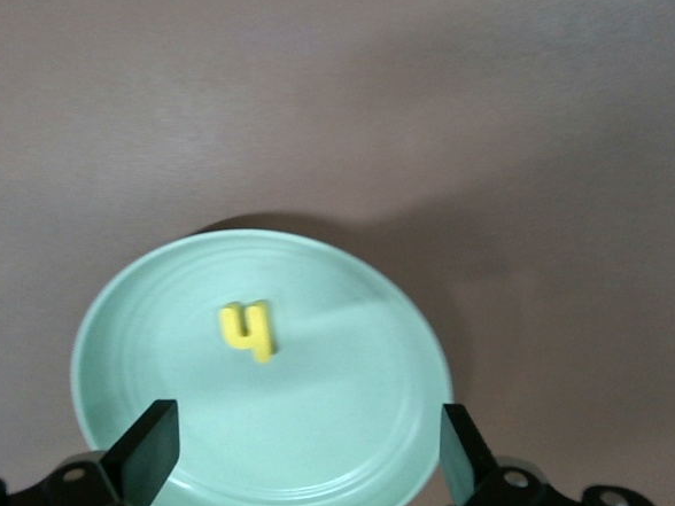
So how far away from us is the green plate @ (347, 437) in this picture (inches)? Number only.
10.4
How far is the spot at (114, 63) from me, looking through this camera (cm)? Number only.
20.9
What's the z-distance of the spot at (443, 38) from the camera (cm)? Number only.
20.1
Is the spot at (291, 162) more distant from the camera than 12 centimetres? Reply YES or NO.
YES
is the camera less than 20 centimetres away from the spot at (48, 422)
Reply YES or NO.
NO
